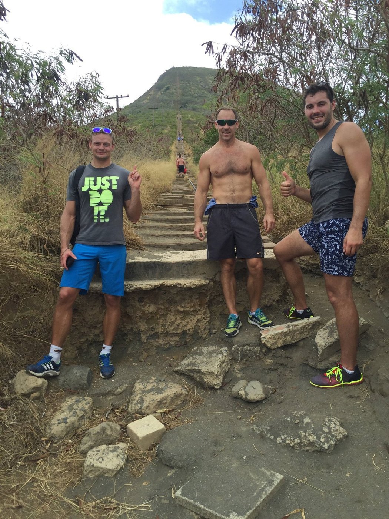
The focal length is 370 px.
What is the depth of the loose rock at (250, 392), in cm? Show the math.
Edge pixels: (238, 392), (266, 392)
True span ≈ 22.7 cm
Span in pixels = 266 - 238 = 28 px
Depth = focal length * true span / span in pixels = 370 * 22.7 / 28 = 300.0 cm
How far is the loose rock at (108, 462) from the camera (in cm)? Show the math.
Edge pixels: (84, 460), (125, 460)
True span ≈ 27.6 cm
Span in pixels = 125 - 84 = 41 px
Depth = focal length * true span / span in pixels = 370 * 27.6 / 41 = 249.1 cm
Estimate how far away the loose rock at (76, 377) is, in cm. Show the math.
Edge pixels: (57, 378), (92, 377)
True span ≈ 31.3 cm
Span in pixels = sqrt((92 - 57)^2 + (378 - 377)^2) = 35 px
Depth = focal length * true span / span in pixels = 370 * 31.3 / 35 = 330.9 cm
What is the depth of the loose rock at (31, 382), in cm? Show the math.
Edge pixels: (11, 382), (47, 382)
True span ≈ 30.4 cm
Span in pixels = 47 - 11 = 36 px
Depth = focal length * true span / span in pixels = 370 * 30.4 / 36 = 312.4 cm
